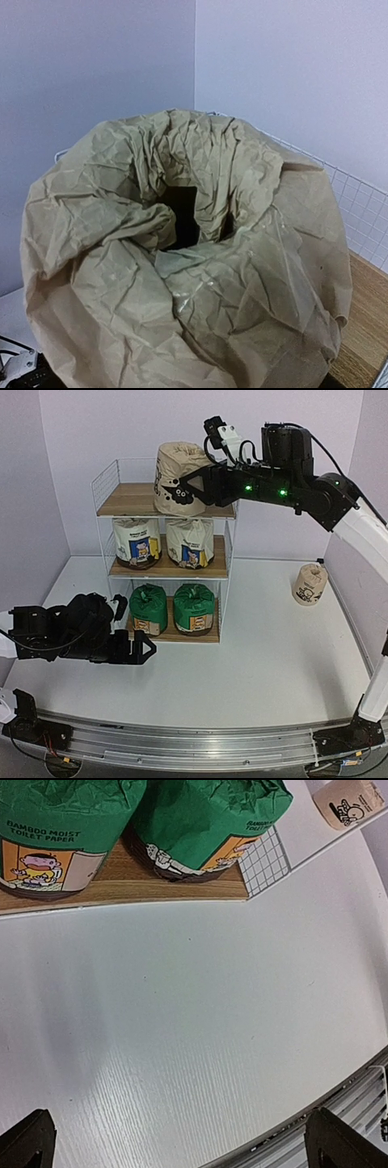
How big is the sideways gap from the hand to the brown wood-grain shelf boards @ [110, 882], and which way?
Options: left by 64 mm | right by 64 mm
left by 64 mm

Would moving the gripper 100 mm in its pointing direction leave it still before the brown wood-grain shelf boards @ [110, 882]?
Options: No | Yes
Yes

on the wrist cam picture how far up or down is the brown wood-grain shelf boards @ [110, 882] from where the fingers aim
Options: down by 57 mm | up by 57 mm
up by 57 mm

